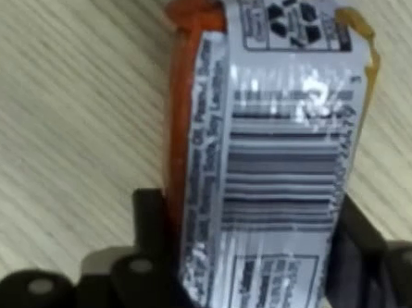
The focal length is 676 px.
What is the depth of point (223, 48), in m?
0.13
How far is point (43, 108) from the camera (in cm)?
20.1
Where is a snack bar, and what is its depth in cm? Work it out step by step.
Pixel: (287, 138)
Endpoints: (168, 180), (346, 182)
Span in the image = sqrt((346 - 168)^2 + (182 - 180)^2) = 178 px
Real span: about 3.7 cm
Distance from the camera = focal length * real span / span in the image = 676 * 3.7 / 178 = 14.1 cm
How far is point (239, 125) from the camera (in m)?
0.13
